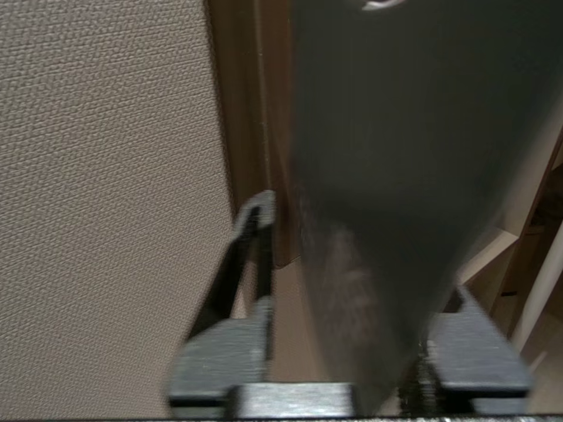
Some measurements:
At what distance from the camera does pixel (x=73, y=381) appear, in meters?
0.163 m.

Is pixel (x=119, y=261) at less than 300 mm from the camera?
Yes.

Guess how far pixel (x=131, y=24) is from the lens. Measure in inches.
4.9 in.

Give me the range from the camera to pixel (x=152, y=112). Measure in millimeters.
140 mm.

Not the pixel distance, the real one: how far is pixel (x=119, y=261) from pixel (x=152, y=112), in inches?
2.4 in.

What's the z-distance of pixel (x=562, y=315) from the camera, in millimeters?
1148 mm.

